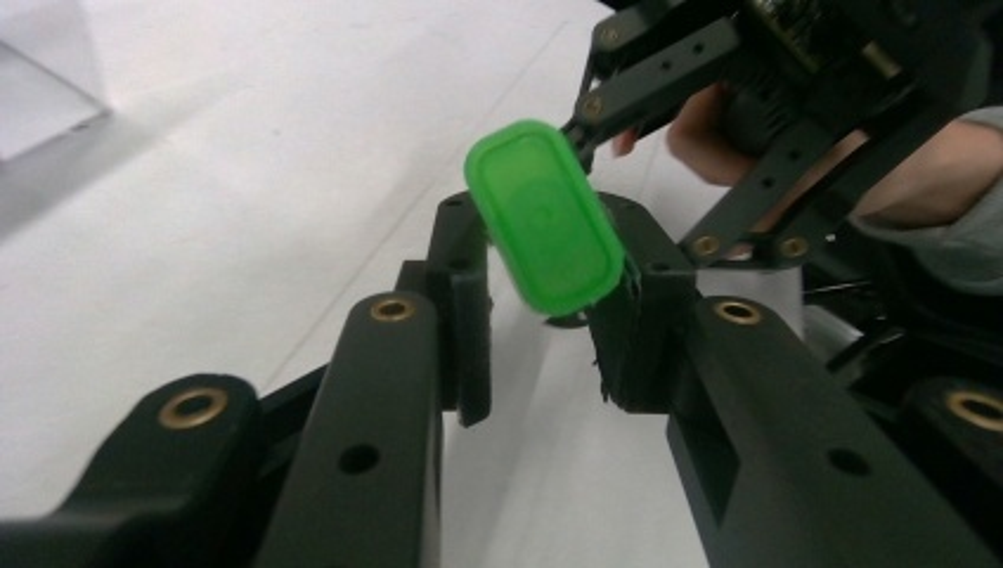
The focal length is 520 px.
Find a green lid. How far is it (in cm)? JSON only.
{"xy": [552, 230], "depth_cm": 8.4}
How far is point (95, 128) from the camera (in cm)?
18.4
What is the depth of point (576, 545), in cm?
16.3
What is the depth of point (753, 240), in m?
0.140
